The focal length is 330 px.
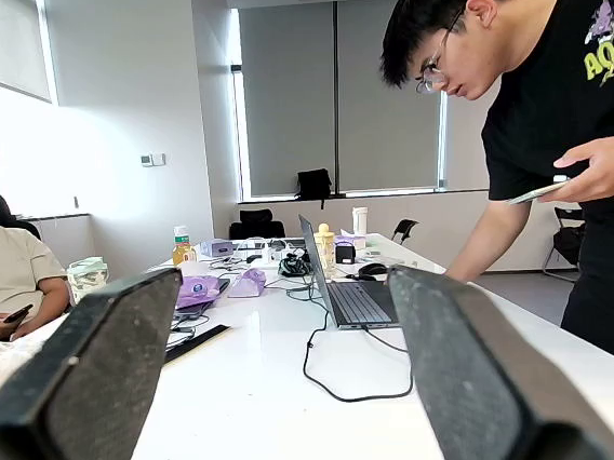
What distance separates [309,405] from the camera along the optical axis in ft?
1.411

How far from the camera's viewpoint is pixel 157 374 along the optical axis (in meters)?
0.082

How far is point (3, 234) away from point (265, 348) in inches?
45.31

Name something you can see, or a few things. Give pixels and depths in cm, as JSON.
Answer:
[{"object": "laptop", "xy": [357, 297], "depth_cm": 81.3}]

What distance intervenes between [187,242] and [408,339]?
89.2cm

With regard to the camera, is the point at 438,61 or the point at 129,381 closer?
the point at 129,381

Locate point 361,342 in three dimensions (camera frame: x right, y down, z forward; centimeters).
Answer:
(10.1, 21.0, 59.6)

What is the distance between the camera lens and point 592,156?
48.1cm

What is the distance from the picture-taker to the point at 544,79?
628 millimetres

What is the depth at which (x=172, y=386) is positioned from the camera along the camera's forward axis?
47.8 centimetres

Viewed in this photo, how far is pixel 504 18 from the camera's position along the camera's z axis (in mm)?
624

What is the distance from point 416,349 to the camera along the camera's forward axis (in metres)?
0.082

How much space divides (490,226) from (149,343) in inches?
36.71

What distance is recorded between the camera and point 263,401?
440mm

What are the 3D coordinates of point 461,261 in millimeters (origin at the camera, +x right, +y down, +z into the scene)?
(417, 88, 901)

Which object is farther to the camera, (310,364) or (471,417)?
(310,364)

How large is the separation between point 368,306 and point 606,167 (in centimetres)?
46.7
